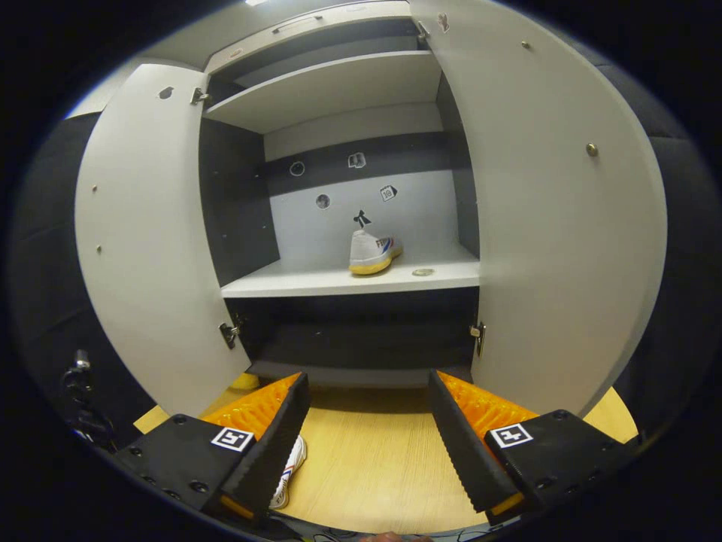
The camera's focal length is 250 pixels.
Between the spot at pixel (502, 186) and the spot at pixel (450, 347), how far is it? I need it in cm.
36.4 cm.
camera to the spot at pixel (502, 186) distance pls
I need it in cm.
20.5 cm.
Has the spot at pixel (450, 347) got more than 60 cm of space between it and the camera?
No.
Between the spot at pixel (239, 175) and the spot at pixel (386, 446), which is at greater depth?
The spot at pixel (239, 175).
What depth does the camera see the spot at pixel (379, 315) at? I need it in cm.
63.3 cm.
